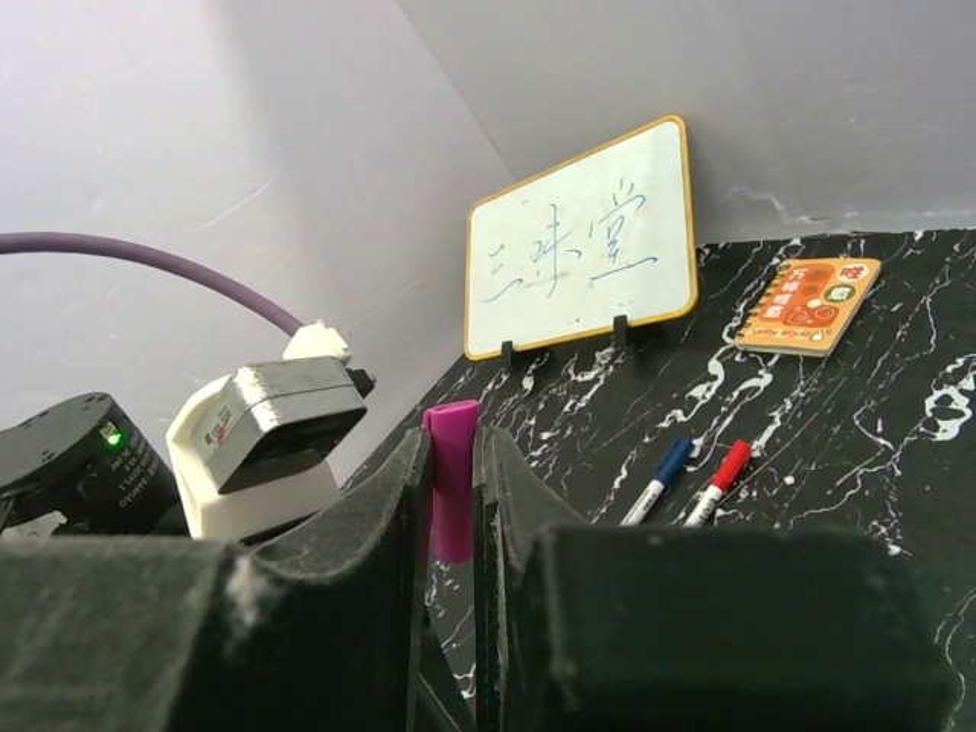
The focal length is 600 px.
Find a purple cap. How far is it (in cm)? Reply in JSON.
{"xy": [449, 511], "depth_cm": 14.8}
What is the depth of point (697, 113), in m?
0.578
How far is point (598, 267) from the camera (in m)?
0.621
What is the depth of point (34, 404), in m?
0.610
